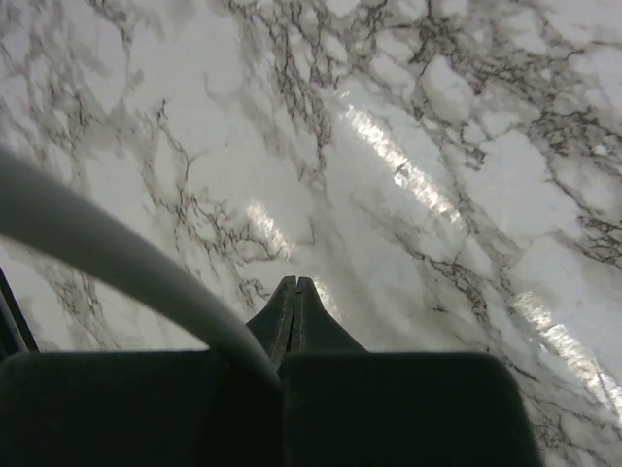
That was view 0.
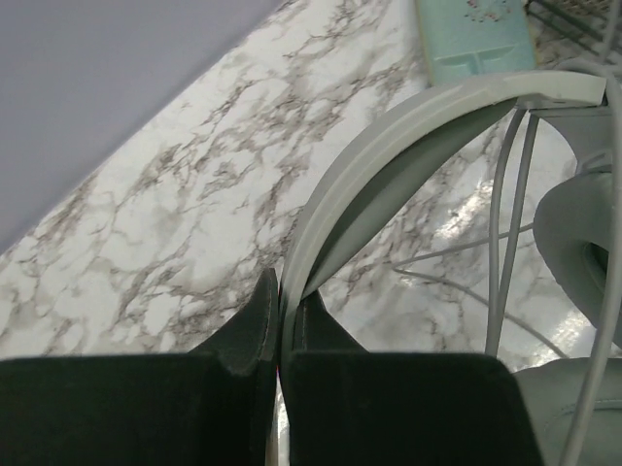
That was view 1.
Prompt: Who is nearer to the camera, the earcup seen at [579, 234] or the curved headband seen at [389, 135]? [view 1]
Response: Pretty sure it's the curved headband.

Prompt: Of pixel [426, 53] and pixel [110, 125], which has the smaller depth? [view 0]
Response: Pixel [426, 53] is closer to the camera.

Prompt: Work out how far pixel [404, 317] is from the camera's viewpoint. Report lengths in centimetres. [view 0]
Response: It's 21.8 centimeters away.

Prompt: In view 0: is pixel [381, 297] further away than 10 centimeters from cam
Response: Yes.

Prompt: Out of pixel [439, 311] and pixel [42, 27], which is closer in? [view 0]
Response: pixel [439, 311]

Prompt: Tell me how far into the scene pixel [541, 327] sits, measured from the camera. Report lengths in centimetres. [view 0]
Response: 19.5 centimeters.

